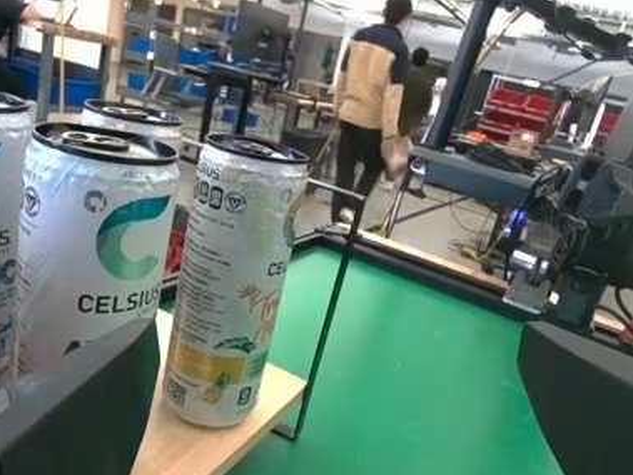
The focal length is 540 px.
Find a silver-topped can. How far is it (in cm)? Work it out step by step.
Location: (99, 171)
Edge pixels: (18, 247), (165, 258)
Span in pixels = √((165 - 18)² + (258 - 247)²) = 147 px
True span ≈ 5.2 cm
Depth = focal length × true span / span in pixels = 540 × 5.2 / 147 = 19.1 cm
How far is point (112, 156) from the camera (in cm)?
18.2
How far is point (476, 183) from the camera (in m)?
1.179
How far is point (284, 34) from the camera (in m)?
4.675
